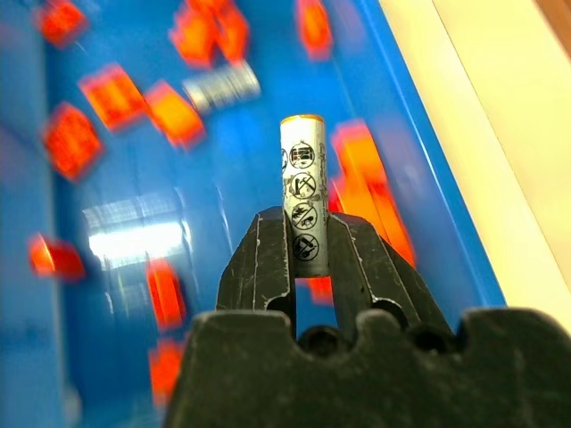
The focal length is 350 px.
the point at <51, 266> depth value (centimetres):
18.4
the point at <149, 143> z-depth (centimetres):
22.7
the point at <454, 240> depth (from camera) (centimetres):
15.7
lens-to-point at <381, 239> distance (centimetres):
8.1
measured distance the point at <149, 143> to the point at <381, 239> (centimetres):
18.8
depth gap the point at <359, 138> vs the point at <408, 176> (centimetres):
3.1
